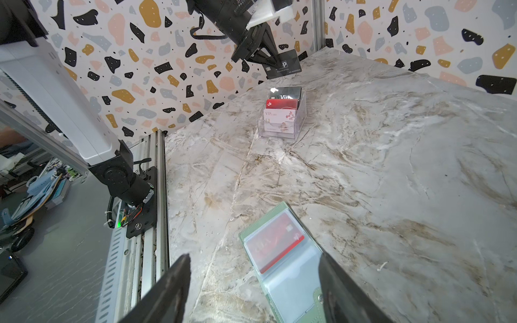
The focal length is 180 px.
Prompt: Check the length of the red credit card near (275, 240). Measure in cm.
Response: 8.6 cm

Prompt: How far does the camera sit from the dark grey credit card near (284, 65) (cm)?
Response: 40.5 cm

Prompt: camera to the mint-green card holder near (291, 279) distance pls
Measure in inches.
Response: 10.2 in

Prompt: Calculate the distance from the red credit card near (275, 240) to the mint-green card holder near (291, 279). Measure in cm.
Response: 5.6 cm

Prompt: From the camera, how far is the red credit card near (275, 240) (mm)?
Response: 298 mm

